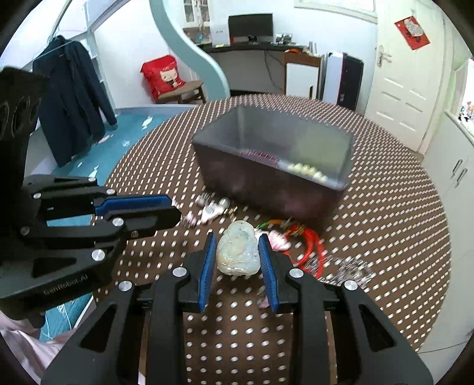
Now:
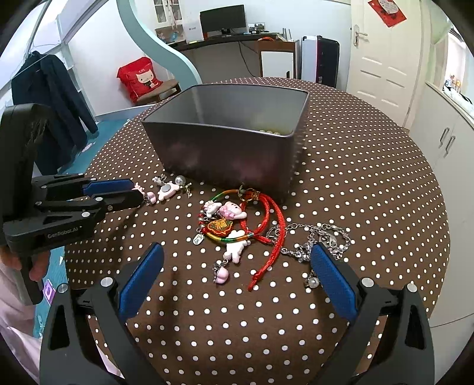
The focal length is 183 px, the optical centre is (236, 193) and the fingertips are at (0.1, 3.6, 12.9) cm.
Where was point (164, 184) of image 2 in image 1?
[207, 205]
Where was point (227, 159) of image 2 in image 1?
[275, 192]
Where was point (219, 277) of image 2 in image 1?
[263, 302]
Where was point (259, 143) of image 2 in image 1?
[309, 187]
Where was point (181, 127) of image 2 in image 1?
[231, 156]
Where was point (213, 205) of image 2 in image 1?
[259, 234]
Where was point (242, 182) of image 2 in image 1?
[289, 215]
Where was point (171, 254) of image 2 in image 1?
[215, 278]
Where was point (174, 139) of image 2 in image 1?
[222, 165]
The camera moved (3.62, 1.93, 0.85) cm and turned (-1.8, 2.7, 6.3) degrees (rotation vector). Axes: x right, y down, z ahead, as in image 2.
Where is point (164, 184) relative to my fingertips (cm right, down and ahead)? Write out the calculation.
Match in image 1: (207, 205)
Lens distortion: too large to triangulate
Depth ≈ 18.4 cm
Right of the camera ≈ -7.7 cm
Down from the camera ≈ -0.9 cm
From the fingertips = (right, down, depth) − fingertips = (-7.7, -0.9, 18.4) − (0.1, 3.6, 12.9) = (-7.8, -4.5, 5.5) cm
Would closing now pinch that exact spot? no
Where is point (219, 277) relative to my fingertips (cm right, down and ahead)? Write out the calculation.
Match in image 1: (263, 302)
Lens distortion: too large to triangulate
Depth ≈ 11.4 cm
Right of the camera ≈ -1.2 cm
Down from the camera ≈ 5.7 cm
From the fingertips = (right, down, depth) − fingertips = (-1.2, 5.7, 11.4) − (0.1, 3.6, 12.9) = (-1.3, 2.1, -1.5) cm
Would closing now pinch that exact spot? maybe
